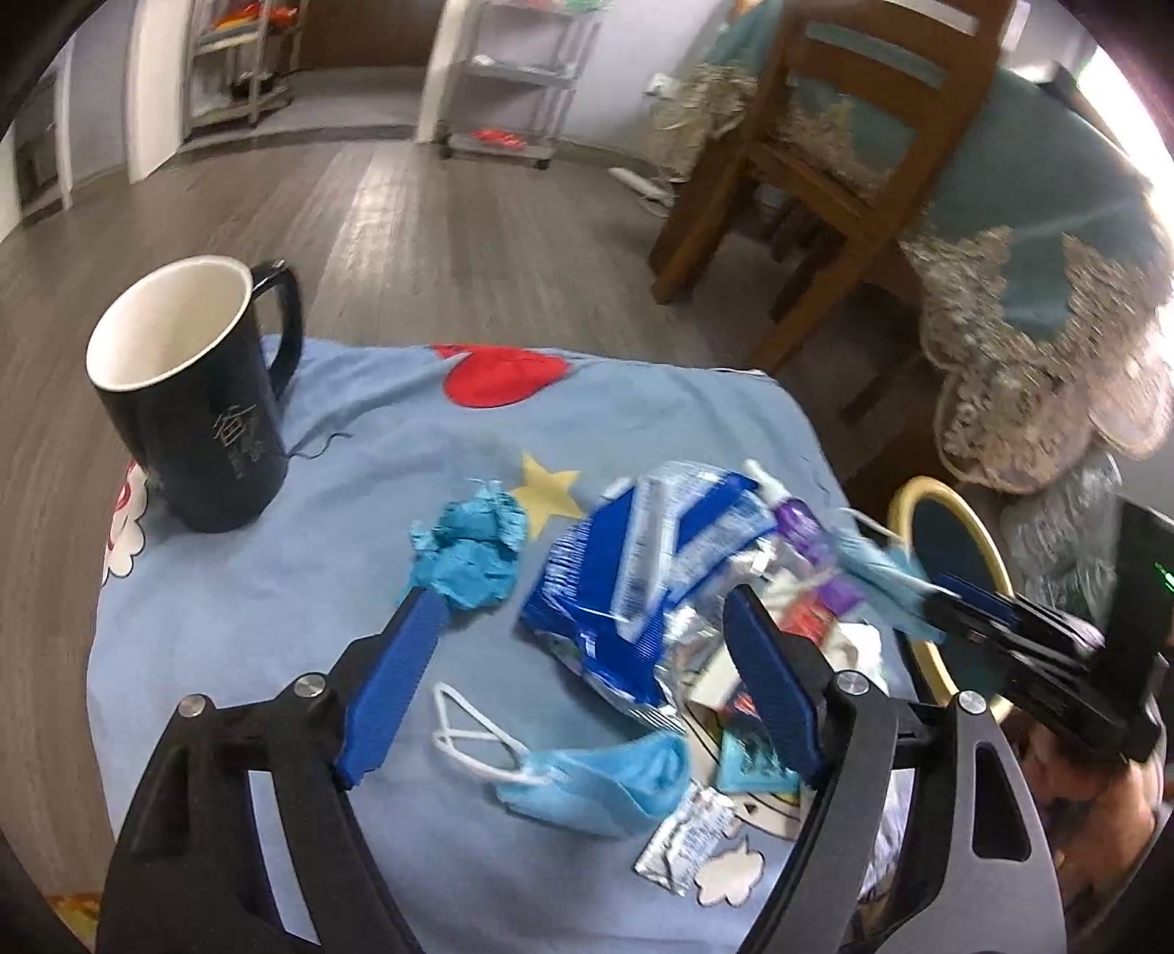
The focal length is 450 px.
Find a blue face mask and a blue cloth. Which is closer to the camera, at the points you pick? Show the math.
Blue face mask: at (621, 789), depth ≈ 14.4 cm
Blue cloth: at (467, 558), depth ≈ 19.1 cm
Comparison: 14.4 < 19.1
Answer: blue face mask
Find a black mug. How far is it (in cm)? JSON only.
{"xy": [213, 459], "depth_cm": 13.9}
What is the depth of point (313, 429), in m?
0.219
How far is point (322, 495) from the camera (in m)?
0.206
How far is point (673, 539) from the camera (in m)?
0.209
